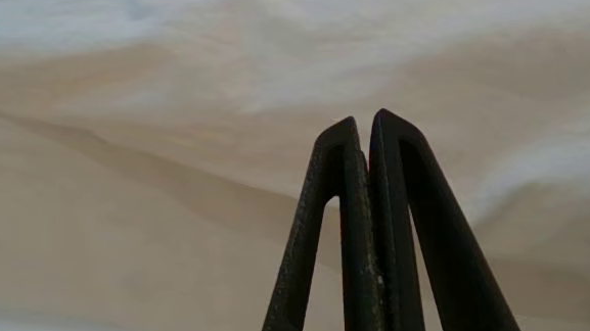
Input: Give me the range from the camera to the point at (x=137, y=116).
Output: 13.0 inches
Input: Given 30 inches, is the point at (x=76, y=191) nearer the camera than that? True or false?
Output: true
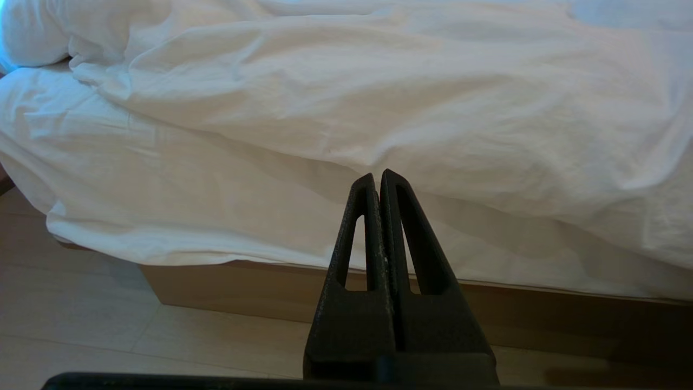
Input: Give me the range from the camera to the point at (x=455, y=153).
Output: 14.6 inches
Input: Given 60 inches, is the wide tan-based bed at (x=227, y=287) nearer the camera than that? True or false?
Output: true
